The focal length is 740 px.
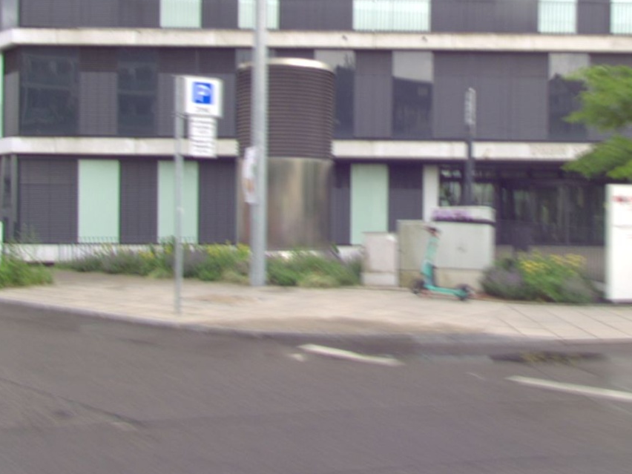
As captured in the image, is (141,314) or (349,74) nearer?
(141,314)

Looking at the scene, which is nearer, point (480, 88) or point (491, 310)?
point (491, 310)

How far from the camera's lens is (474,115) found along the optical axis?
2035 centimetres

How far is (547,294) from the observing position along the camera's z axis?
1262 centimetres

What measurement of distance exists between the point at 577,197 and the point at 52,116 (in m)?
21.8

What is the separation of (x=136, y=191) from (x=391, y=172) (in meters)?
8.94

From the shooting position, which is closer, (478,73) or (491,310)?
(491,310)

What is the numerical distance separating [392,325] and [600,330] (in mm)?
2897

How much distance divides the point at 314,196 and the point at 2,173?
1333cm

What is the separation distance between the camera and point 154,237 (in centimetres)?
2606

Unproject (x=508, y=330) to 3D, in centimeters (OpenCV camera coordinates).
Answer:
(261, 123, 997)

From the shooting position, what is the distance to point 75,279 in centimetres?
2076

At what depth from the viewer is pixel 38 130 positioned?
25.6 m

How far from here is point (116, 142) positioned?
2549cm

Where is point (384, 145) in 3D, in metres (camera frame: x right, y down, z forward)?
(2.34, -3.02, 24.94)

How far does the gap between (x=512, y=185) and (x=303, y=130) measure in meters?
11.8

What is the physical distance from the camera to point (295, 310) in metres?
12.0

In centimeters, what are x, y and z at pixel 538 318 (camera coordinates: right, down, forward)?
(337, 120, 1106)

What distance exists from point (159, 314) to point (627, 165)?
938 cm

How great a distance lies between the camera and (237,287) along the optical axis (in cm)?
1666

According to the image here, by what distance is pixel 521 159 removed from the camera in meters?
24.8
